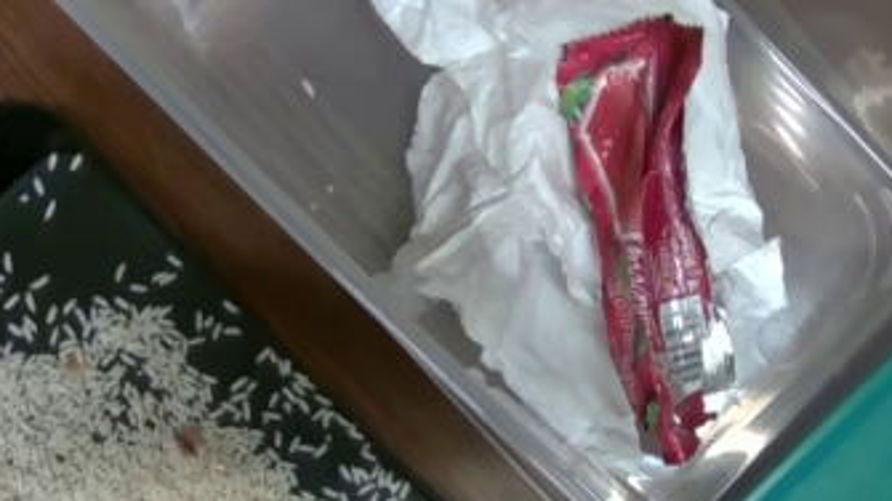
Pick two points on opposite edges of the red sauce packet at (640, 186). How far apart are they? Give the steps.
Actual size ≈ 13.5 cm
Edges: (626, 28), (666, 461)
Size in the image = √((666 - 626)² + (461 - 28)²) = 435 px
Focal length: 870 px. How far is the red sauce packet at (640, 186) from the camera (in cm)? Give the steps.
Distance = focal length · actual size / size in the image = 870 · 13.5 / 435 = 27.0 cm
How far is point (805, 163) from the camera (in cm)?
33.5
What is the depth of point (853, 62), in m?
0.323
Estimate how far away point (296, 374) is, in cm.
31.5
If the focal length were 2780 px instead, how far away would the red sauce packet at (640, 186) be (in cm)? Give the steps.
Distance = focal length · actual size / size in the image = 2780 · 13.5 / 435 = 86.3 cm
